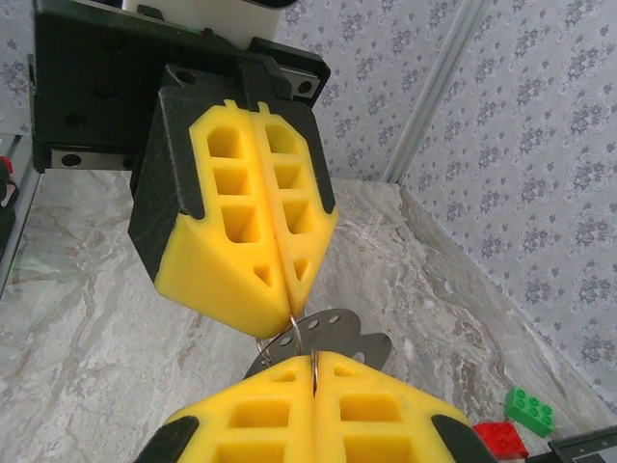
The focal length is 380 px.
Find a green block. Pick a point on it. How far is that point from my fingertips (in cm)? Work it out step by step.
Where the fingertips would meet: at (314, 374), depth ≈ 9.3 cm
Green block: at (523, 407), depth ≈ 44.1 cm
Ahead = object depth - fingertip depth = 44.1 - 9.3 = 34.8 cm
Right of the fingertips ≈ 25.2 cm
Down from the fingertips ≈ 17.2 cm
Straight-line distance = √(ahead² + right² + down²) = √(34.8² + 25.2² + 17.2²) = 46.3 cm
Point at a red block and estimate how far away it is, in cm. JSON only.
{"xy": [499, 436], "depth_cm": 39.8}
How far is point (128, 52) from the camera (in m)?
0.105
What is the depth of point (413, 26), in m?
0.736
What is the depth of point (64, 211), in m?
0.507
